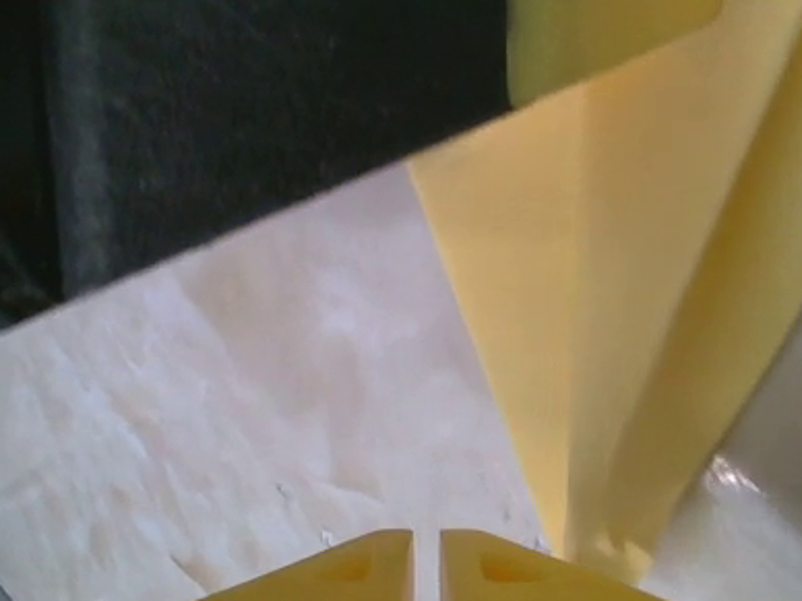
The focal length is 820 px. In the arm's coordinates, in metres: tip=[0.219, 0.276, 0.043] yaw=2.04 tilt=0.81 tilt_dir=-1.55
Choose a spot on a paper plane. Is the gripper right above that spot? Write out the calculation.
Paper plane: at (693, 273)
Spot straight below the gripper: (586, 481)
Gap right in the image ≈ 0.015 m
Gap up in the image ≈ 0.033 m
Image right, in the arm's axes = (cos(yaw), sin(yaw)) = (cos(2.04), sin(2.04)) = (-0.452, 0.892)
Image up, in the arm's axes = (-sin(yaw), cos(yaw)) = (-0.892, -0.452)
Move = gap right × image right + gap up × image up = 0.015 × (-0.452, 0.892) + 0.033 × (-0.892, -0.452) = (-0.036, -0.002) m
Target = tip + move = (0.219, 0.276) + (-0.036, -0.002) = (0.183, 0.274) m
Length of the move = √((-0.036)² + (-0.002)²) = 0.036 m
Lined up (within 0.02 m)? 0.036 ≥ 0.02, so no
